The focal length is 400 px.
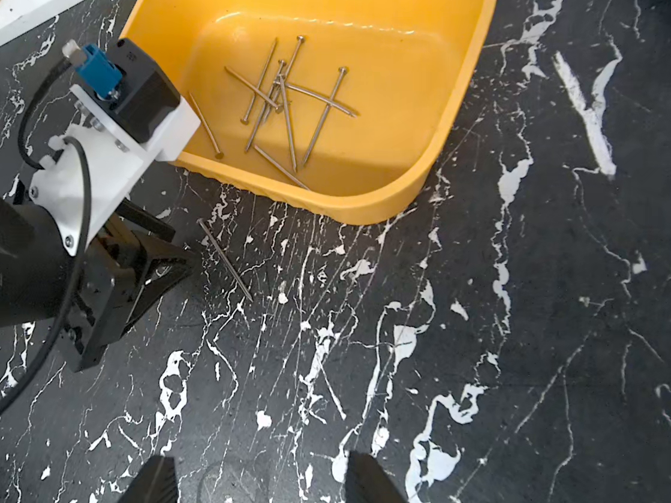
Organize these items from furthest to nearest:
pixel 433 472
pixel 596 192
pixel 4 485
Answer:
pixel 4 485
pixel 596 192
pixel 433 472

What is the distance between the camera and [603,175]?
0.257 metres

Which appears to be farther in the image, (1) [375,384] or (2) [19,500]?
(2) [19,500]

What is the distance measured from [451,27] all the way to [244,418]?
0.272m

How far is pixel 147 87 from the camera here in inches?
6.91

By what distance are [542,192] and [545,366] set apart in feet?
0.302

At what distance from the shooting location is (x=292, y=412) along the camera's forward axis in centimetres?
25.5

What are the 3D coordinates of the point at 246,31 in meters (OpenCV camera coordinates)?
(-0.078, -0.176, 0.335)

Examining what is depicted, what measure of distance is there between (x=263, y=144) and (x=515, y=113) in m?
0.168

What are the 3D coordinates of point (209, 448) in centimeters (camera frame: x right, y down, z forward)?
(-8.5, 12.2, 25.8)

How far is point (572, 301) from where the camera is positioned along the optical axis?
0.244 meters

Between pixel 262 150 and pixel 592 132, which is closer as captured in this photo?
pixel 592 132

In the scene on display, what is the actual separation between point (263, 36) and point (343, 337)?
0.239m

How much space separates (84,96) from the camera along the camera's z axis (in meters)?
0.171

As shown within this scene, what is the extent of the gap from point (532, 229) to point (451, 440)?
0.120 meters

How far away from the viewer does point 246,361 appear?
269mm

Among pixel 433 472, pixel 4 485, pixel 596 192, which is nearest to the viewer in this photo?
pixel 433 472

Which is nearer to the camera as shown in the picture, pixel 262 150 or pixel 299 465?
pixel 299 465

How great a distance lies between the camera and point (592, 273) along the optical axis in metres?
0.246

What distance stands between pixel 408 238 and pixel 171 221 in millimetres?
182

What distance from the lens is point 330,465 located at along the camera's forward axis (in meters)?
0.244

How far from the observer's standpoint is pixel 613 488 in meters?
0.221

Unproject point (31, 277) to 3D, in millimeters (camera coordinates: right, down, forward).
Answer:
(-149, 12, 174)
